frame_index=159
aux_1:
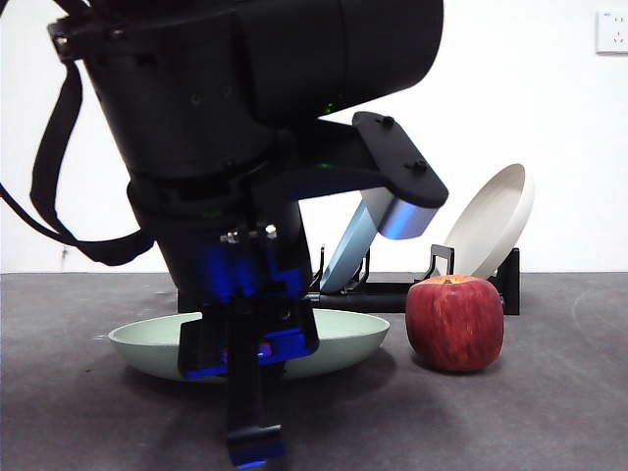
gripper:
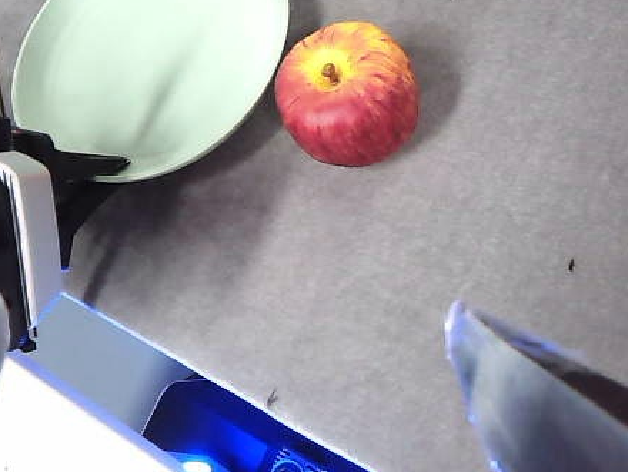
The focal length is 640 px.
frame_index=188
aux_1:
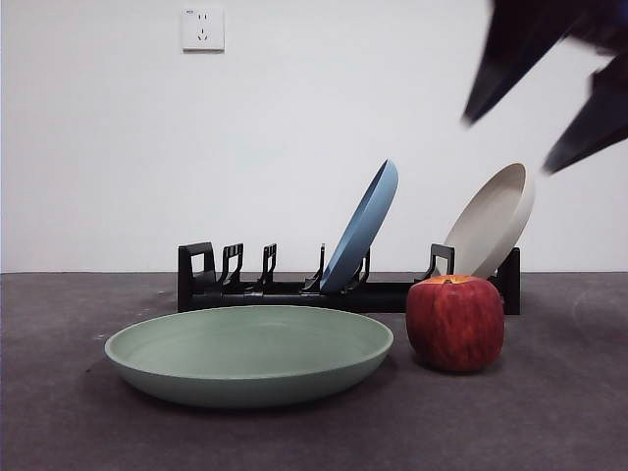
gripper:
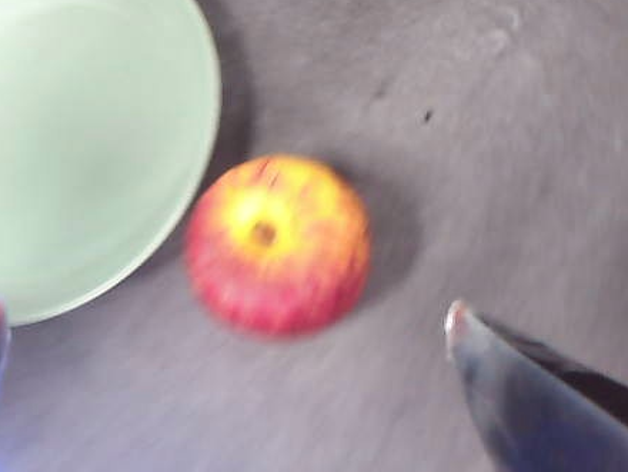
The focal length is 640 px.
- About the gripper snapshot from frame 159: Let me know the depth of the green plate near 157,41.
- 45.2 cm
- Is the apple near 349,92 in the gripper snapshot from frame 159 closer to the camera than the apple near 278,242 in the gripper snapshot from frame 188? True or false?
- False
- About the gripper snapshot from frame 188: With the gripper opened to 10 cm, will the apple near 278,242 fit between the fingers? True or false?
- True
